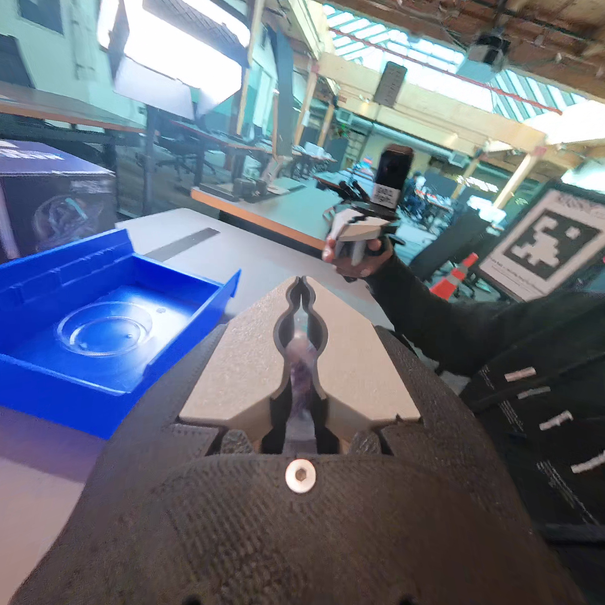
How far is it from the board seen at (553, 244) over to the spot at pixel (458, 427)? -> Straight-line distance, the board seen at (553, 244) to the spot at pixel (458, 427): 89.9 centimeters.
How far away from the viewer does the board seen at (553, 244) sit? -> The board seen at (553, 244) has a depth from the camera of 67.6 centimeters.
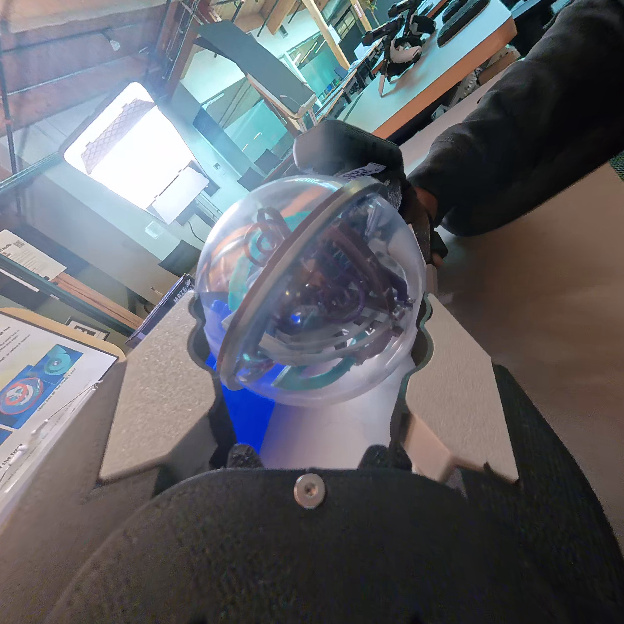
How far is it from the spot at pixel (45, 270) over to the maze ball seen at (309, 290)? -> Straight-line distance, the spot at pixel (45, 270) to the maze ball seen at (309, 290): 292.2 centimeters.
How far away from the viewer does the maze ball seen at (309, 290) sit? -> The maze ball seen at (309, 290) has a depth from the camera of 11.6 centimeters.
